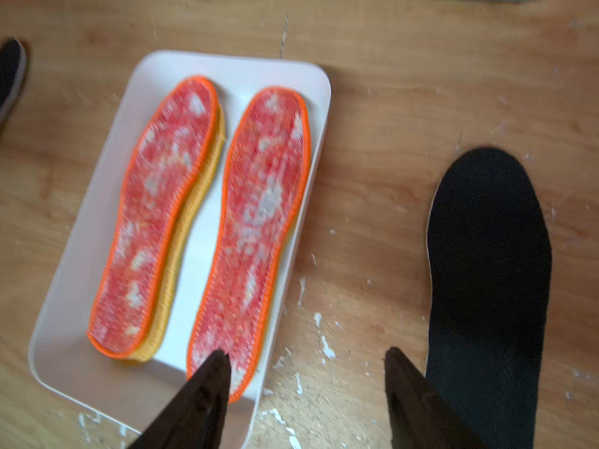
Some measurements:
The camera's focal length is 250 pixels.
camera range to the storage box at (67, 350) = 8 inches
farther one between pixel (77, 34) and pixel (239, 140) = Pixel (77, 34)
estimated depth of pixel (296, 67) = 8 inches
camera range gap pixel (26, 252) over pixel (505, 213) = 3 inches
which nearer pixel (437, 37) vs pixel (416, 322) = Pixel (416, 322)
